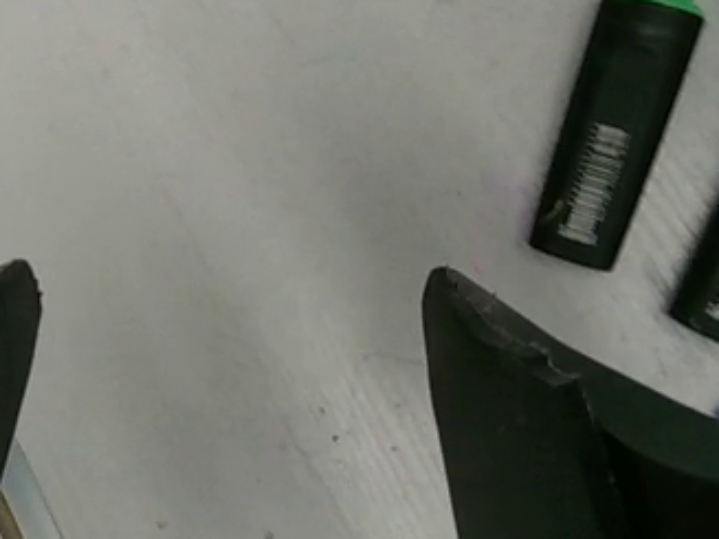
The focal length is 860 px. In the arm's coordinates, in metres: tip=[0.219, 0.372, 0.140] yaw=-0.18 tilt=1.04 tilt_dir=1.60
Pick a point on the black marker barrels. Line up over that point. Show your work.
Black marker barrels: at (614, 163)
Spot straight below the gripper: (375, 289)
Offset right in the picture ≈ 0.069 m
Offset up in the picture ≈ 0.034 m
Picture right, in the arm's axes = (cos(yaw), sin(yaw)) = (cos(-0.18), sin(-0.18)) = (0.984, -0.179)
Picture up, in the arm's axes = (-sin(yaw), cos(yaw)) = (0.179, 0.984)
Move = offset right · picture right + offset up · picture up = 0.069 · (0.984, -0.179) + 0.034 · (0.179, 0.984) = (0.074, 0.021) m
Goal = tip + move = (0.219, 0.372) + (0.074, 0.021) = (0.293, 0.393) m
Distance to move = √(0.074² + 0.021²) = 0.077 m
Lined up to begin with (within 0.02 m)? 0.077 ≥ 0.02, so no
